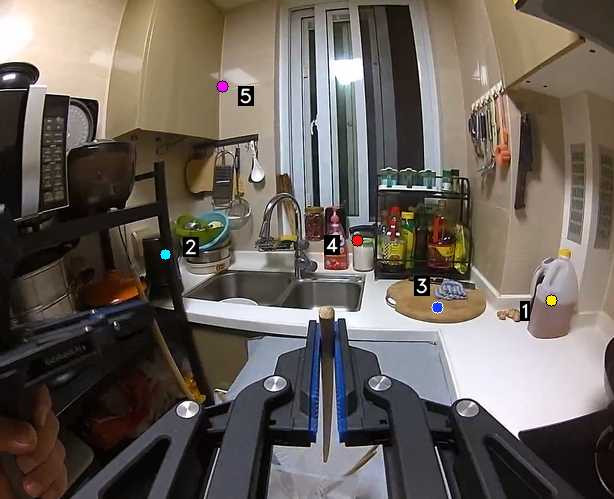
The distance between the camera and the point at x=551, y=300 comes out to 52 centimeters.
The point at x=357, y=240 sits 123 centimeters from the camera.
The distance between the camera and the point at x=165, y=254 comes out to 81 centimeters.
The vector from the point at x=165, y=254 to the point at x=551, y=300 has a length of 113 centimeters.
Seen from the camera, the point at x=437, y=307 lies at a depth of 79 centimeters.
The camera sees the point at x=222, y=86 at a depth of 126 centimeters.
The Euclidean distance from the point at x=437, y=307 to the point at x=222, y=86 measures 142 centimeters.
